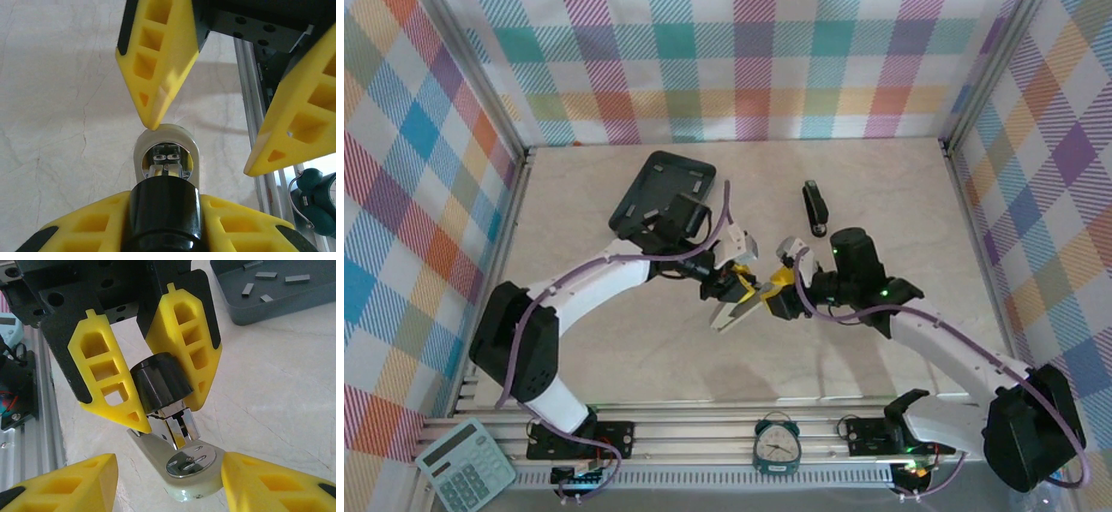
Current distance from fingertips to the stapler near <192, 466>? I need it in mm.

13 mm.

